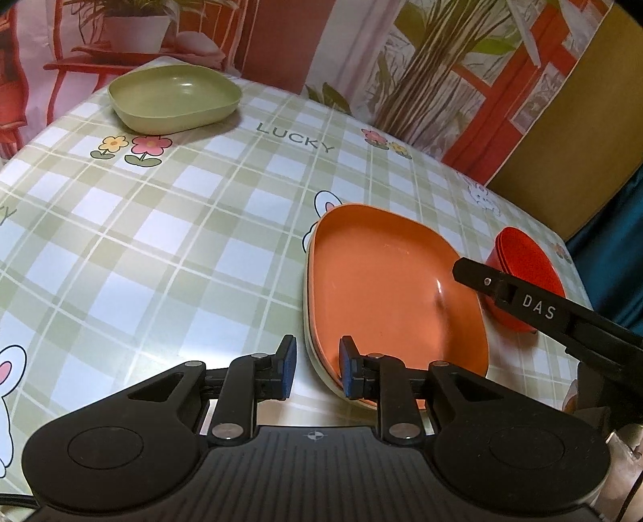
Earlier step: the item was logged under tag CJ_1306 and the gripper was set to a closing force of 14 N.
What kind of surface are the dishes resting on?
A green and white checked tablecloth
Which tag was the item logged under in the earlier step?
The item was logged under tag CJ_1306.
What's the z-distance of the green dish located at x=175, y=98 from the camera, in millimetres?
268
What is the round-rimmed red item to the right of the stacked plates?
A stack of red cups
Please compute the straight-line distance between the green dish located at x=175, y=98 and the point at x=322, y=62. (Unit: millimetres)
220
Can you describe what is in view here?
A black gripper reaches over a table toward a stack of square plates with an orange one on top. A green dish sits farther back on the left and some red cups stand on the right. Behind the table is a printed backdrop showing plants and red woodwork, with a dark blue cloth at the right edge.
